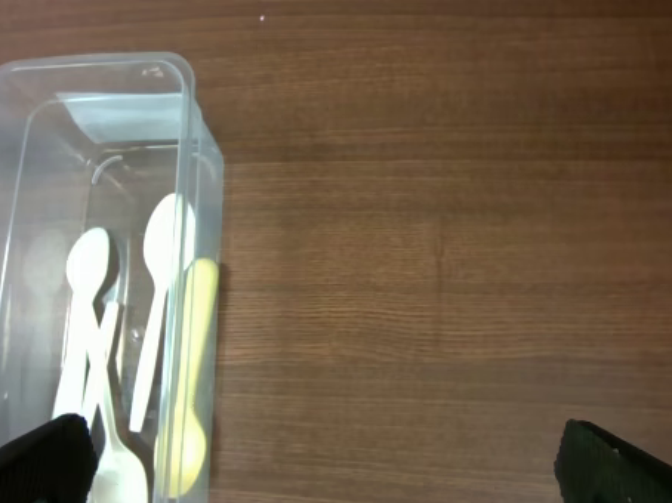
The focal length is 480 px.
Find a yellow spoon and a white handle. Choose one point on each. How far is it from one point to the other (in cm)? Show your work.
Yellow spoon: at (188, 437), depth: about 31.6 cm
White handle: at (142, 364), depth: about 34.1 cm
Difference across the image: about 5.8 cm
Depth difference = 34.1 - 31.6 = 2.5 cm
Straight-line distance = sqrt(difference across the image^2 + depth difference^2) = sqrt(5.8^2 + 2.5^2) = 6.3 cm
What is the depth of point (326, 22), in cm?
39.2
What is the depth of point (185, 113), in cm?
27.7
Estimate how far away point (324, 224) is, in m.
0.35
